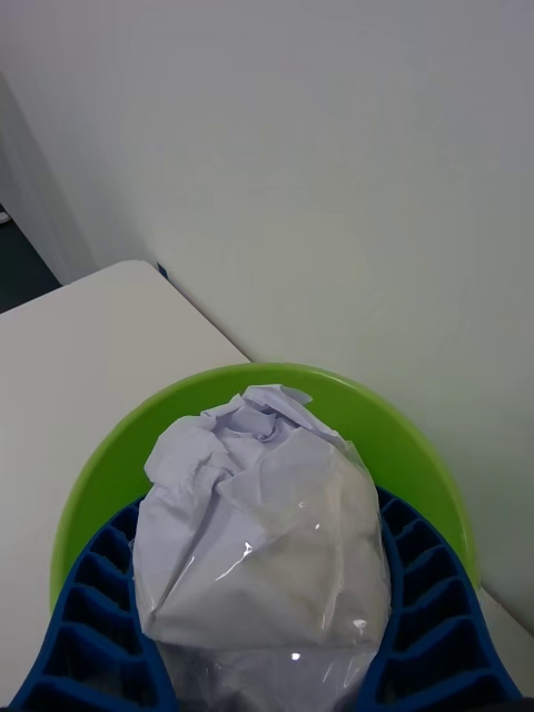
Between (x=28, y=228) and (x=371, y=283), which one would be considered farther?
(x=28, y=228)

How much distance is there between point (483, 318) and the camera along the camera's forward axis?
0.251 m

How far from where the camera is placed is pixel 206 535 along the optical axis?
0.088 metres

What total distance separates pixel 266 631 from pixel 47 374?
506 mm

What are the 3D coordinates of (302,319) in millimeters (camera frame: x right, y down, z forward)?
(37, -37, 410)

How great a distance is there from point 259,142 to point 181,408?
0.222 m

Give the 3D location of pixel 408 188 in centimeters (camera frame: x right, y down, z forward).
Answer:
(8.4, -9.8, 24.8)

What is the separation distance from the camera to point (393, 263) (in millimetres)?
286

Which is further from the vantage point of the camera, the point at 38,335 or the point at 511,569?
the point at 38,335

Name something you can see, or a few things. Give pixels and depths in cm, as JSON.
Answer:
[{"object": "trash", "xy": [263, 532], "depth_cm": 8.3}]

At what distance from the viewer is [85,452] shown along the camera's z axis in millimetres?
447

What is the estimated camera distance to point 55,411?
481 mm

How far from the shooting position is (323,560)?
85 millimetres

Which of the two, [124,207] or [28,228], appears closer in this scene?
[124,207]

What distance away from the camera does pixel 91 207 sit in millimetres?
816

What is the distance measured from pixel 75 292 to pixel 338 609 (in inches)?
24.24

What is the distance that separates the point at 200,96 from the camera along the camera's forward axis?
0.366 m

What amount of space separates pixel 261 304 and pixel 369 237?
184 millimetres
